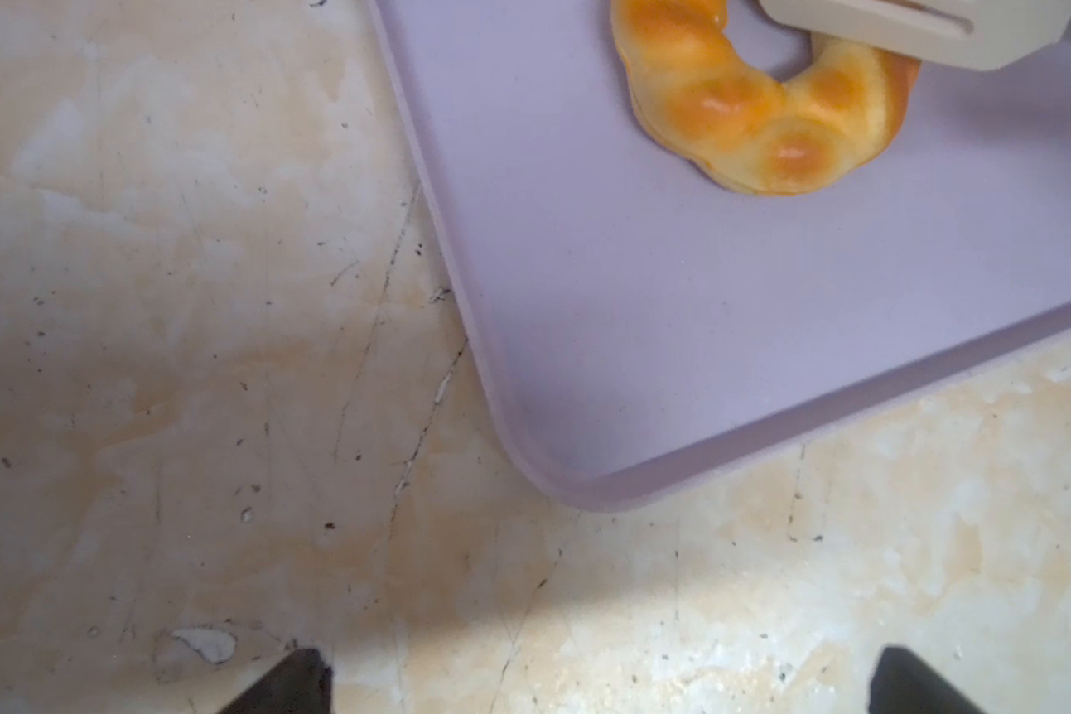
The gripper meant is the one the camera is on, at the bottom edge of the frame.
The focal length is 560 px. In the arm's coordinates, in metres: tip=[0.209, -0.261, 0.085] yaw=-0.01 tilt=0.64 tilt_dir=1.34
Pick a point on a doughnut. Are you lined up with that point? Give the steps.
Doughnut: at (777, 137)
Going straight down, the gripper lands at: (552, 587)
Error right in the image ≈ 0.064 m
Error up in the image ≈ 0.124 m
Image right, in the arm's axes = (cos(yaw), sin(yaw)) = (cos(-0.01), sin(-0.01)) = (1.000, -0.010)
Image up, in the arm's axes = (-sin(yaw), cos(yaw)) = (0.010, 1.000)
Move = error right × image right + error up × image up = 0.064 × (1.000, -0.010) + 0.124 × (0.010, 1.000) = (0.065, 0.123) m
New position = tip + move = (0.209, -0.261) + (0.065, 0.123) = (0.274, -0.138) m
Distance to move = √(0.065² + 0.123²) = 0.139 m
Lined up (within 0.02 m)? 0.139 ≥ 0.02, so no
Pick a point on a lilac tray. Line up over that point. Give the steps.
Lilac tray: at (688, 320)
Going straight down, the gripper lands at: (552, 587)
Error right in the image ≈ 0.044 m
Error up in the image ≈ 0.077 m
Image right, in the arm's axes = (cos(yaw), sin(yaw)) = (cos(-0.01), sin(-0.01)) = (1.000, -0.010)
Image up, in the arm's axes = (-sin(yaw), cos(yaw)) = (0.010, 1.000)
Move = error right × image right + error up × image up = 0.044 × (1.000, -0.010) + 0.077 × (0.010, 1.000) = (0.045, 0.077) m
New position = tip + move = (0.209, -0.261) + (0.045, 0.077) = (0.254, -0.184) m
Distance to move = √(0.045² + 0.077²) = 0.089 m
Already lined up (within 0.02 m)? 0.089 ≥ 0.02, so no
